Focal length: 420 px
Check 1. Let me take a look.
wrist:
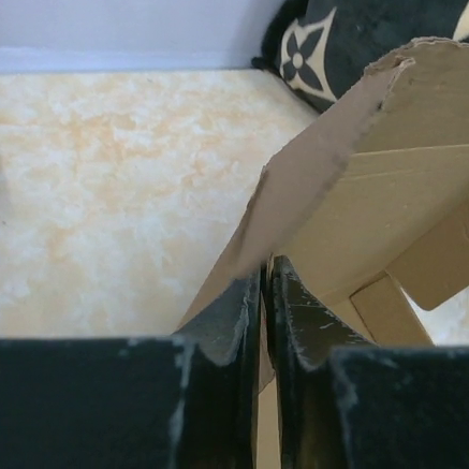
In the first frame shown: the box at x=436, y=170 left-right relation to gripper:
right
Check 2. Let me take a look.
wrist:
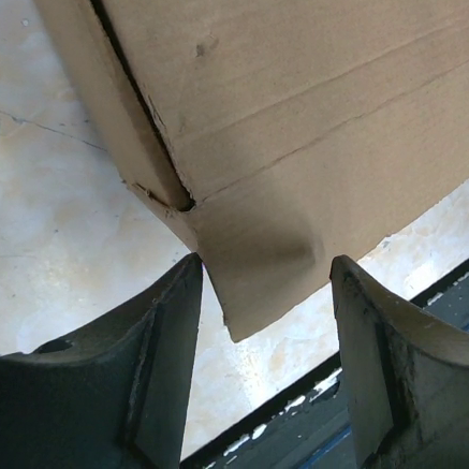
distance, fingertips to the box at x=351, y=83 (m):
0.070
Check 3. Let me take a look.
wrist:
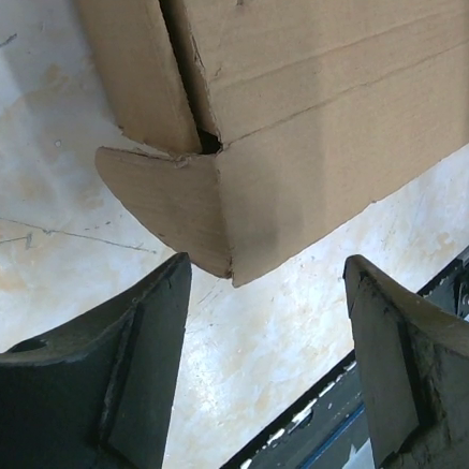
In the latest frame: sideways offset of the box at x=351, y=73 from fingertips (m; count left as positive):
-0.028
